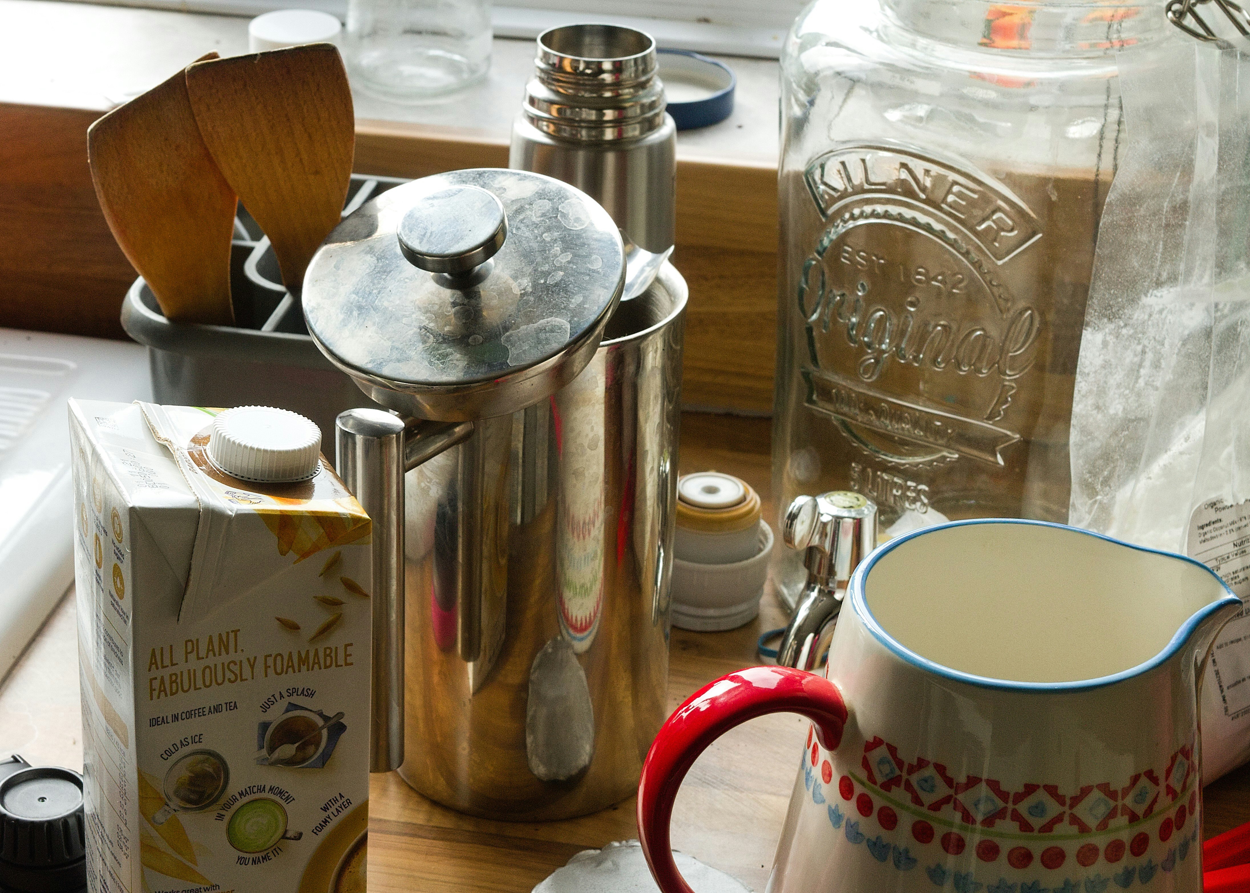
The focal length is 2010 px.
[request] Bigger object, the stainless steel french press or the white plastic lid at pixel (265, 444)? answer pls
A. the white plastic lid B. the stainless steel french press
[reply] B.
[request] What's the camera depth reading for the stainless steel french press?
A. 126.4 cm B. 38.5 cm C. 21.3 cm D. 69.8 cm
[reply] D.
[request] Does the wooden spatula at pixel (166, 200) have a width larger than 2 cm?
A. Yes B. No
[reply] A.
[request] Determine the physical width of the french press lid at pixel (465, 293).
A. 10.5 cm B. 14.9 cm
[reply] A.
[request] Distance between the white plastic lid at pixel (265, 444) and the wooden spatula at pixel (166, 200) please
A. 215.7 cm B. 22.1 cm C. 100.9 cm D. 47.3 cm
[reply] B.
